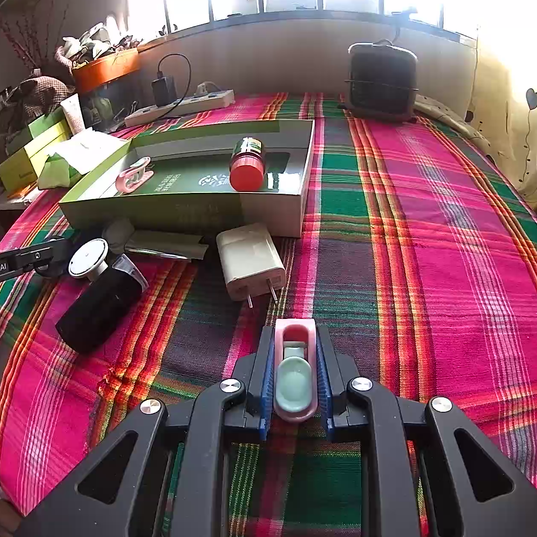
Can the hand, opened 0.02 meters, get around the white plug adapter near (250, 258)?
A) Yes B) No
B) No
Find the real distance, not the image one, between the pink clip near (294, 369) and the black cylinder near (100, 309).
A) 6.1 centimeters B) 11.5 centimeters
B) 11.5 centimeters
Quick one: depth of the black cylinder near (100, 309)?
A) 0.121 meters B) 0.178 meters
A) 0.121 meters
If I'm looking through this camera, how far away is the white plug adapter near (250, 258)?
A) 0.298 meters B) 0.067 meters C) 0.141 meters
C) 0.141 meters
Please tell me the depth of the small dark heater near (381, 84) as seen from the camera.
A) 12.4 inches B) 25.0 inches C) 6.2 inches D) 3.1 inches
A) 12.4 inches
